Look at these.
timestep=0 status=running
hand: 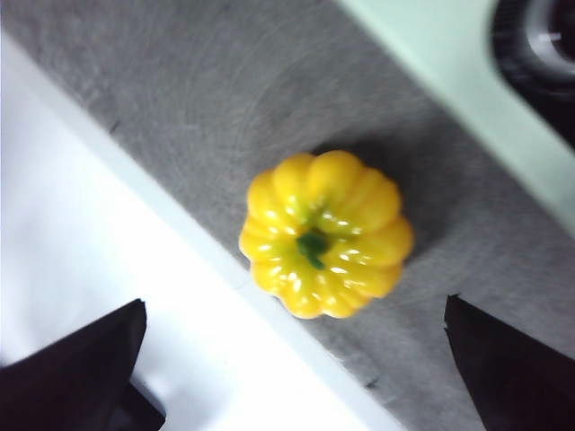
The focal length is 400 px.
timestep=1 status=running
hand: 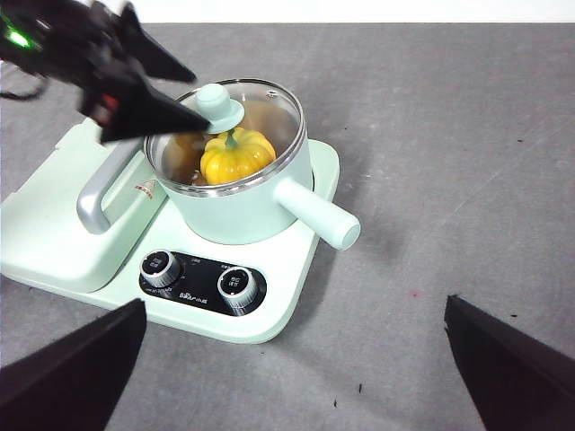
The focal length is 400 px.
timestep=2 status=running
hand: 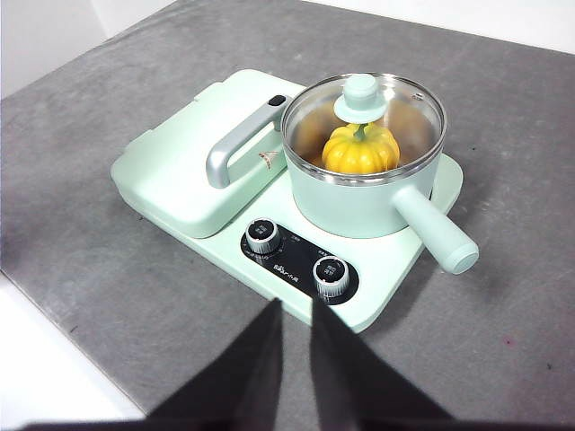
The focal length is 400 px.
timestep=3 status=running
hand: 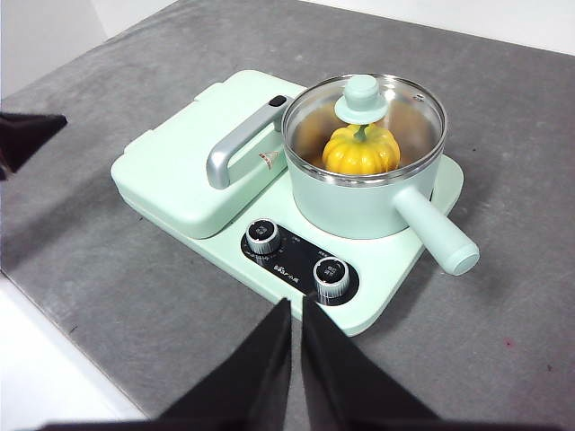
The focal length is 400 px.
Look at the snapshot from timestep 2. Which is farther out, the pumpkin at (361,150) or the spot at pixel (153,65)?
the spot at pixel (153,65)

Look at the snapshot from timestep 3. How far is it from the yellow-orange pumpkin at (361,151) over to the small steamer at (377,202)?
0.077 metres

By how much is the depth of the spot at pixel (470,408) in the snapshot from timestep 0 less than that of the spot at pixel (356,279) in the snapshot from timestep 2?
0.148 metres

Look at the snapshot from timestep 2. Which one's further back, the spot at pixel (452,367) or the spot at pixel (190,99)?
the spot at pixel (190,99)

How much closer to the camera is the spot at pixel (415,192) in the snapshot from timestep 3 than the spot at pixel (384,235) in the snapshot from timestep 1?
0.098 metres

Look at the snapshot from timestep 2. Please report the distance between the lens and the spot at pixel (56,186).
0.602 metres

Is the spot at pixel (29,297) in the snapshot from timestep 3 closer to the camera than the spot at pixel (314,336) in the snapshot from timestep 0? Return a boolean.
false

